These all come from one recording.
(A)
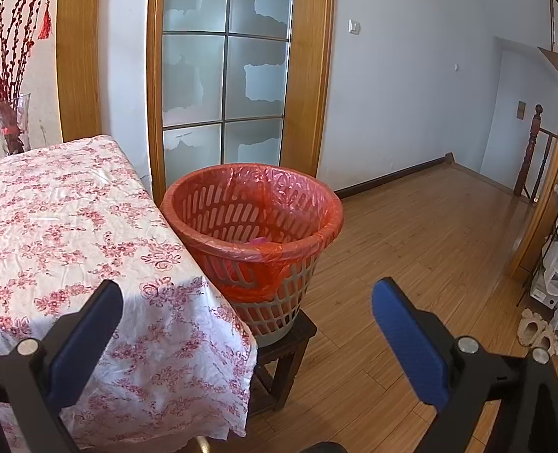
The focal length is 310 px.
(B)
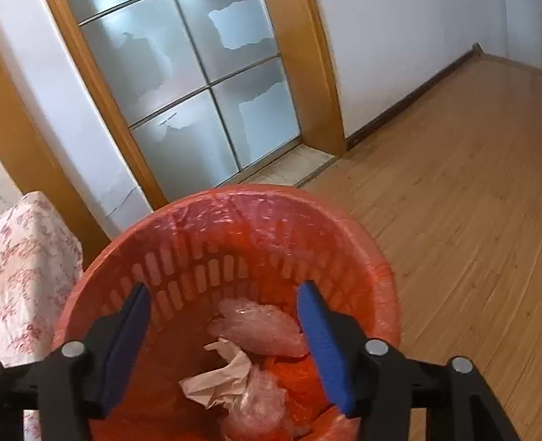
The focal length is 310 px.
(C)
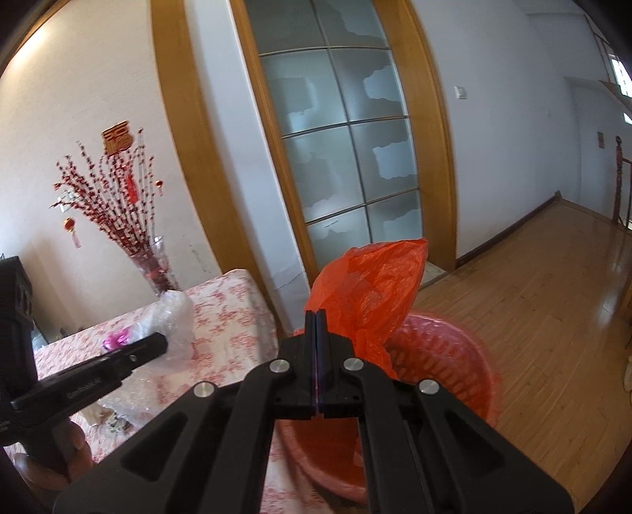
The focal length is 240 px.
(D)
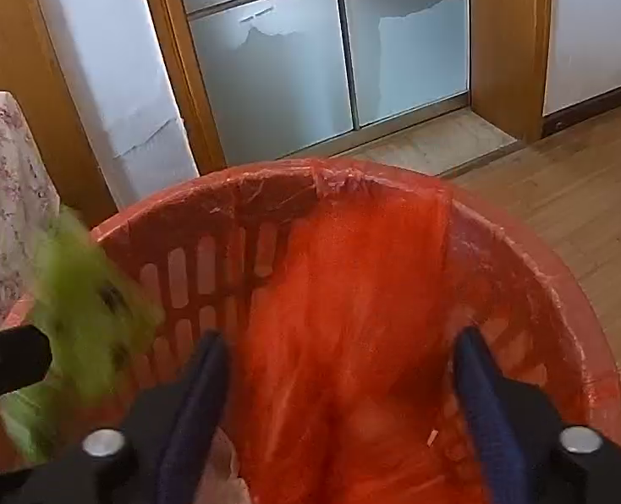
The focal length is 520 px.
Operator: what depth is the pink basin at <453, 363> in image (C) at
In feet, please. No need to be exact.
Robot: 1 ft
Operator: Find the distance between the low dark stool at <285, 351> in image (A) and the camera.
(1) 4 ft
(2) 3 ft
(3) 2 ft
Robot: (3) 2 ft
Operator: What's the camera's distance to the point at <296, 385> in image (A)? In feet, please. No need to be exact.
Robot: 3 ft
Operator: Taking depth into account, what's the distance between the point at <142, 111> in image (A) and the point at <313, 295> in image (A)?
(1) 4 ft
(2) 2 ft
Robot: (1) 4 ft
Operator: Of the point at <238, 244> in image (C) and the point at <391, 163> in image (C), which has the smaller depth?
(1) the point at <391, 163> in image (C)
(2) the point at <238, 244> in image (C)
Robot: (2) the point at <238, 244> in image (C)
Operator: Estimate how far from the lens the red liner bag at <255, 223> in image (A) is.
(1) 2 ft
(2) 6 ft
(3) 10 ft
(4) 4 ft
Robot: (1) 2 ft
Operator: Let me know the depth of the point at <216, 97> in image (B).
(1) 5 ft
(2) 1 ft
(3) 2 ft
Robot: (1) 5 ft
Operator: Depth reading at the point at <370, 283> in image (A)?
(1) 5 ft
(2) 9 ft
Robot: (1) 5 ft
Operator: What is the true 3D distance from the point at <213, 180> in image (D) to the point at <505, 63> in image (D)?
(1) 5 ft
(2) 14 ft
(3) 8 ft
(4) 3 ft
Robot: (1) 5 ft
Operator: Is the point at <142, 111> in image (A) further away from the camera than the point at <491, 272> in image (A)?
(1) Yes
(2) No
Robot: (2) No
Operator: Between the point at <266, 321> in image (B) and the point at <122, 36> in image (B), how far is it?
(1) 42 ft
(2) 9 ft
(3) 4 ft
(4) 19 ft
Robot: (3) 4 ft
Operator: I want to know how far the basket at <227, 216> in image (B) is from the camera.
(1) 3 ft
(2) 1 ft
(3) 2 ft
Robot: (2) 1 ft
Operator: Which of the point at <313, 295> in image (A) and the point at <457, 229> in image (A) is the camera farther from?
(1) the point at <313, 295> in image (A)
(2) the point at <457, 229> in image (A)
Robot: (2) the point at <457, 229> in image (A)
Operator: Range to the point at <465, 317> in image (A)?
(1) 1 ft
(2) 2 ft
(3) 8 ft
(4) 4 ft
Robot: (4) 4 ft
